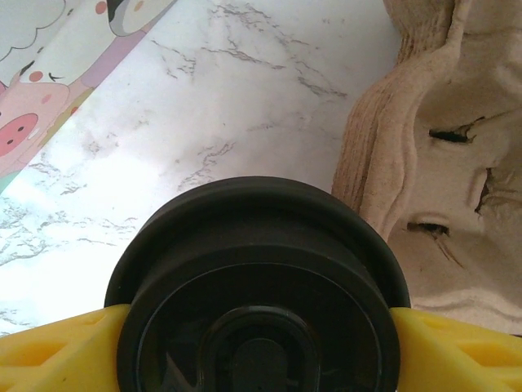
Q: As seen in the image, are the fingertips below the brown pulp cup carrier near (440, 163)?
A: Yes.
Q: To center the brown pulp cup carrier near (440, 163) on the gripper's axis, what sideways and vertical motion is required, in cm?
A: Go 8.6 centimeters right and 2.0 centimeters up.
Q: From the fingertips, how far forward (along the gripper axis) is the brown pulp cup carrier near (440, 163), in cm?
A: Close to 7.9 centimeters.
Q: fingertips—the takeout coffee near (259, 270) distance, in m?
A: About 0.027 meters straight-line.
